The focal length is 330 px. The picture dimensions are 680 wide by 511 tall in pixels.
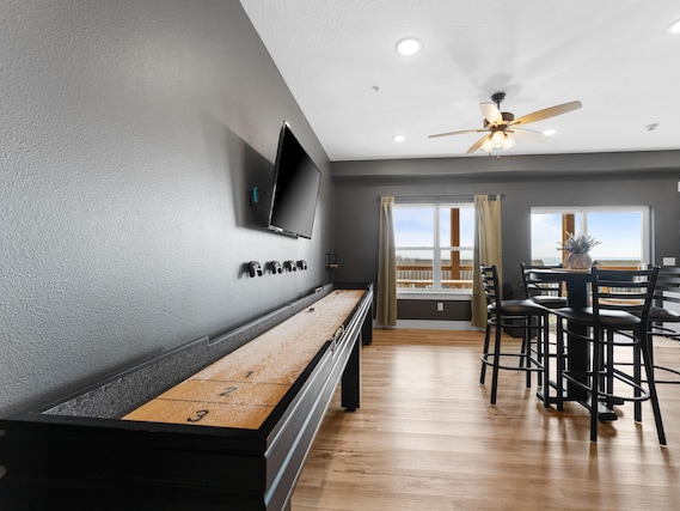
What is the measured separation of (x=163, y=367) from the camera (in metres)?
1.08

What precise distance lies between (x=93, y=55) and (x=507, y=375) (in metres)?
3.58

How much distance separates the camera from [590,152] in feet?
14.6

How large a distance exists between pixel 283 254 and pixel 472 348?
8.82ft

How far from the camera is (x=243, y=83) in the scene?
2.00m

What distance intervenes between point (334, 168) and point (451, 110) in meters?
2.19

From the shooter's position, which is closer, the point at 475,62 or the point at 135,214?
the point at 135,214

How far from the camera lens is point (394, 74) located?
2641 mm

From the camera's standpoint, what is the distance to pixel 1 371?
2.52 feet

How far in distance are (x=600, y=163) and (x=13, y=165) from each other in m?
5.82

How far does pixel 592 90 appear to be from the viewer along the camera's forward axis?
9.22 ft

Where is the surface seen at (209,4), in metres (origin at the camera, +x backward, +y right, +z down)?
(-1.63, -0.63, -1.22)

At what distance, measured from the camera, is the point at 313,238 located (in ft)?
12.9

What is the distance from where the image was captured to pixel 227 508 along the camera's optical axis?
62cm

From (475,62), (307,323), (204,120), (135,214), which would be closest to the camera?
(135,214)

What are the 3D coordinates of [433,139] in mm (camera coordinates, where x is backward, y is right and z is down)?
(-4101, 1183, -1460)

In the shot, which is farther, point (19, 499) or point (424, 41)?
point (424, 41)

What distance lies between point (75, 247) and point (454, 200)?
5008mm

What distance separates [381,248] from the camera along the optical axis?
5.16 metres

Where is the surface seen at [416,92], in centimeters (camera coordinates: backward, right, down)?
(-292, 69, -146)

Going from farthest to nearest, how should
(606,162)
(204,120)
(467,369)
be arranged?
(606,162) > (467,369) > (204,120)

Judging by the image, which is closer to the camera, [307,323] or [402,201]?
[307,323]

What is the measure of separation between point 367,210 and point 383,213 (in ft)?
0.93
